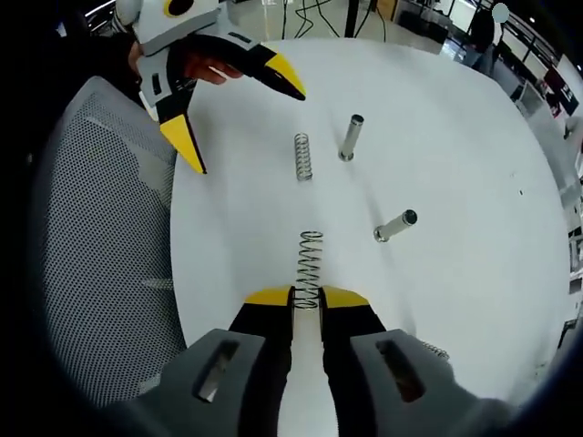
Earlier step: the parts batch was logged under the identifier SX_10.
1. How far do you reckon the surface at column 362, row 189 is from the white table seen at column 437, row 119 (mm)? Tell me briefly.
Just about 247 millimeters.
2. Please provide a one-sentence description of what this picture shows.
Two grippers with yellow tips are positioned over a white table on which there are several coil springs and two metal cylindrical parts, with one spring at the tips of the nearer gripper.
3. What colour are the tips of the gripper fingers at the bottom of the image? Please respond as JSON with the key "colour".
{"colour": "yellow"}
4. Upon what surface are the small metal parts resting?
A white table
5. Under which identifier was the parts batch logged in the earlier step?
SX_10
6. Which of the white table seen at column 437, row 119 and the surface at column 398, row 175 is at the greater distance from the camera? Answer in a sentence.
It's the white table seen at column 437, row 119.
